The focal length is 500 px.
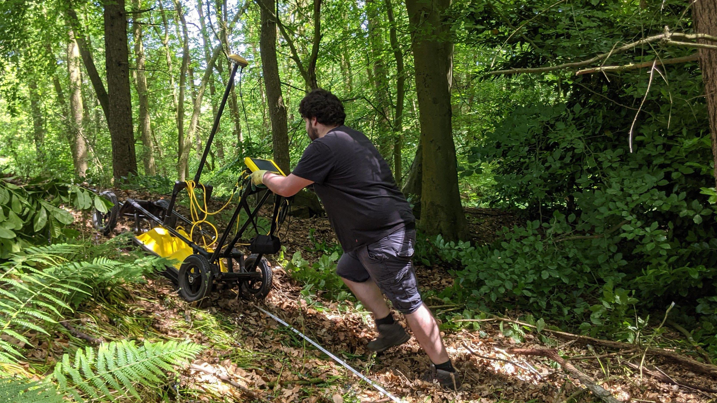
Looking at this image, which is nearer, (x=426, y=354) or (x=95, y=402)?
(x=95, y=402)

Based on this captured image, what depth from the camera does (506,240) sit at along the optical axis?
7266 mm

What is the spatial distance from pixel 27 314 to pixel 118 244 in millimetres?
1901

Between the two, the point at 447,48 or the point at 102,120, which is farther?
the point at 102,120

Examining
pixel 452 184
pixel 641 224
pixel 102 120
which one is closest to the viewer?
pixel 641 224

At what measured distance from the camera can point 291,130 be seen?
922cm

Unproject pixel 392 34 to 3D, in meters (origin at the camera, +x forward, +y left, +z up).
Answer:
(9.08, -0.63, 3.04)

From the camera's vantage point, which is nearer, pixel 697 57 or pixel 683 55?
pixel 697 57

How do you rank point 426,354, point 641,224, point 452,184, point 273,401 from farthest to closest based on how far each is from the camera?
point 452,184, point 641,224, point 426,354, point 273,401

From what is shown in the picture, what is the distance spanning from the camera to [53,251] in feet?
9.96

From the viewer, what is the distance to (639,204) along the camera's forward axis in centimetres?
484

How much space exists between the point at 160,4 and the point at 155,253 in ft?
48.8

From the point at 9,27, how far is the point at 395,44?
20.3ft

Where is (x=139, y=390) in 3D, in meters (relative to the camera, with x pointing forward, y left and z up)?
(2.59, 1.12, -0.96)

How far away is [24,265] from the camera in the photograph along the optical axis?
2986mm

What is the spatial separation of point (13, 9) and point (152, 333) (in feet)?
23.3

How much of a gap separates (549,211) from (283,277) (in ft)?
13.2

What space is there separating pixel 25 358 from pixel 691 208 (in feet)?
17.2

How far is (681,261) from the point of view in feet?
15.7

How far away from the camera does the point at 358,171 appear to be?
3.34m

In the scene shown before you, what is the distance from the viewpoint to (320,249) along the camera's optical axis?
6.10 m

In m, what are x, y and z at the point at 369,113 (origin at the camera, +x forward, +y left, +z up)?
(10.40, -0.23, 1.83)

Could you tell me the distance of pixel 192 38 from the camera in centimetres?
1760
